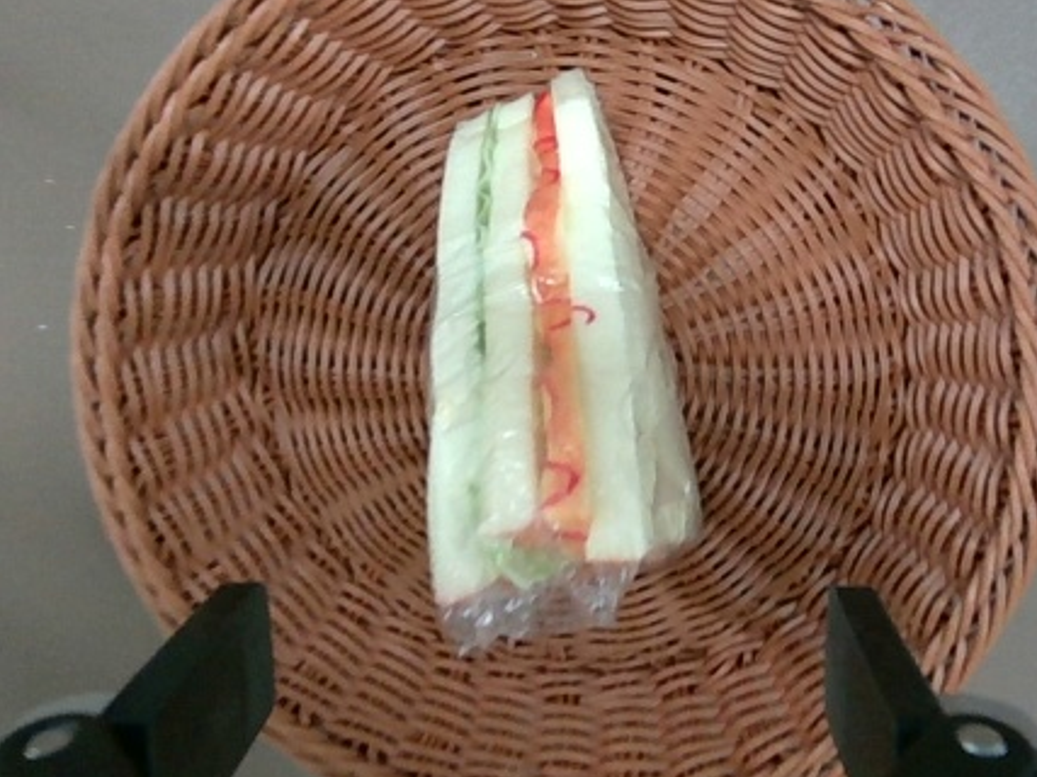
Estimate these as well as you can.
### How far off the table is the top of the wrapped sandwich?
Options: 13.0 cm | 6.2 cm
13.0 cm

